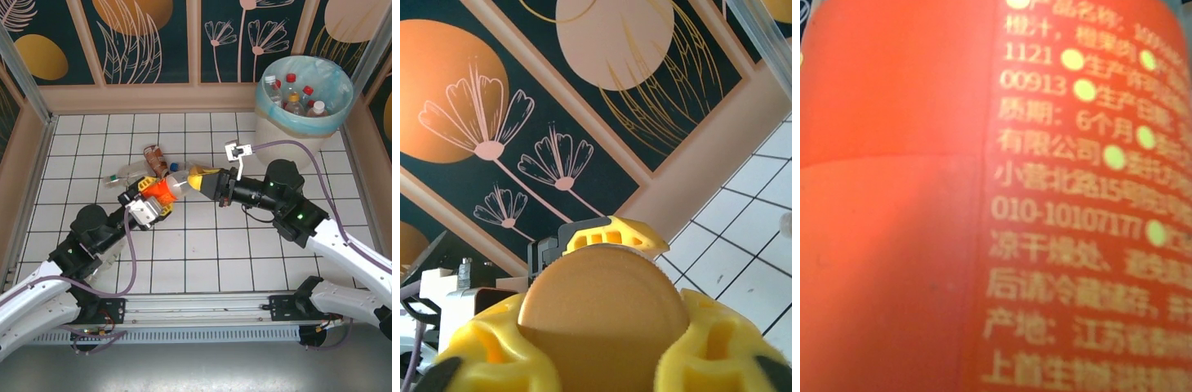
1. What horizontal-and-vertical displacement aligns the gripper with the orange label @ (969, 219)? Report lengths in millimetres.
3 millimetres right and 49 millimetres up, then it's aligned.
